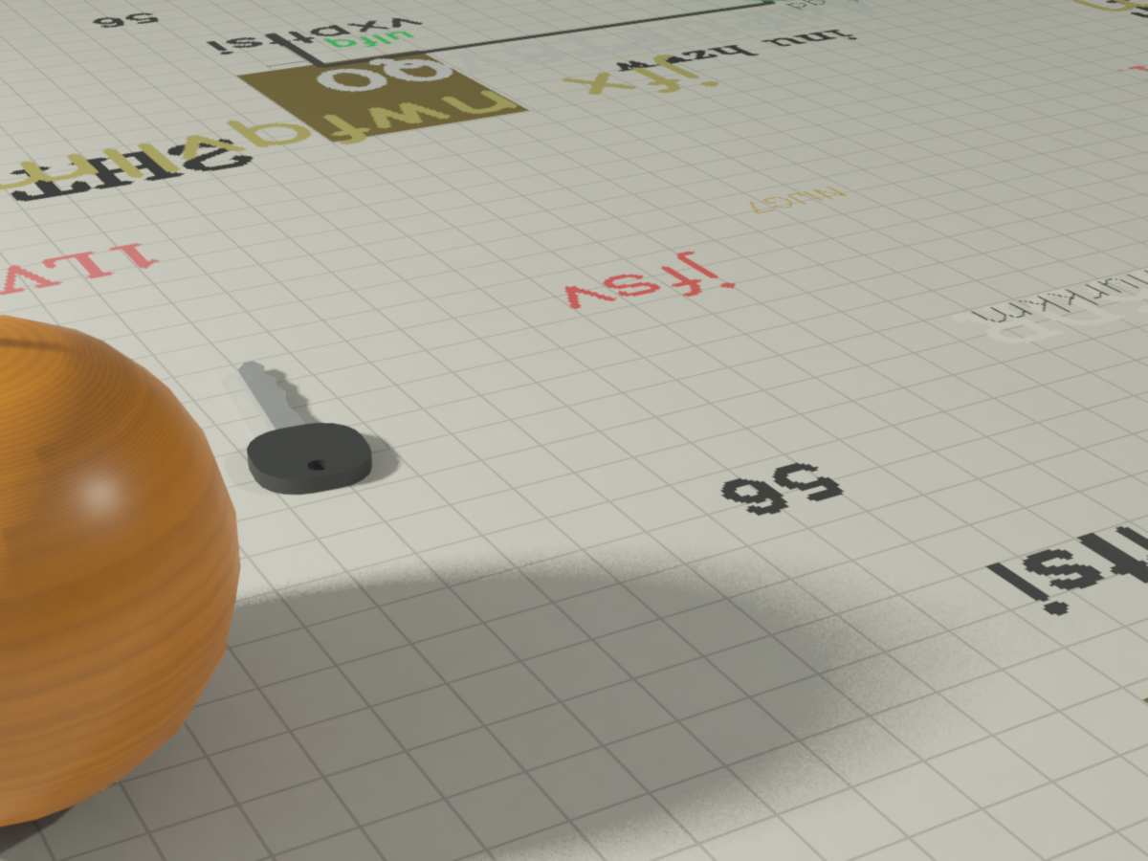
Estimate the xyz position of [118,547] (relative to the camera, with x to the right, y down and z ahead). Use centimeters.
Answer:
(-5.3, 1.4, 22.1)

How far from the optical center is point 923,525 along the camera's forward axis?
31.8cm

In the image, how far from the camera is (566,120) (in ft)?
1.706

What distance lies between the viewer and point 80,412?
0.225 metres

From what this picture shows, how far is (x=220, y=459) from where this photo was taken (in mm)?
339

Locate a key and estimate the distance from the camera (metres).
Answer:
[299, 444], 0.337 metres

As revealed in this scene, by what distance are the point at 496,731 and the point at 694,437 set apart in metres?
0.097

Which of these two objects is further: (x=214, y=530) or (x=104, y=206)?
(x=104, y=206)

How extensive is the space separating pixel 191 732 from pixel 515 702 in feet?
0.148

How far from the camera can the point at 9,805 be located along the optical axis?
22.8cm

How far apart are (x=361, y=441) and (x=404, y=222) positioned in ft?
0.395

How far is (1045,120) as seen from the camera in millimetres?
521

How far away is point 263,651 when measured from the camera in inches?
11.15

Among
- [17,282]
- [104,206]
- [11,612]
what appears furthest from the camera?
[104,206]

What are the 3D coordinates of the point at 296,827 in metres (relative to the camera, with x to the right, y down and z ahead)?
(-0.036, 0.051, 0.246)

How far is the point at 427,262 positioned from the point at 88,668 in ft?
0.708

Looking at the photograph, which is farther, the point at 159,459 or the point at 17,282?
the point at 17,282

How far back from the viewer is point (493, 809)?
24.9 cm
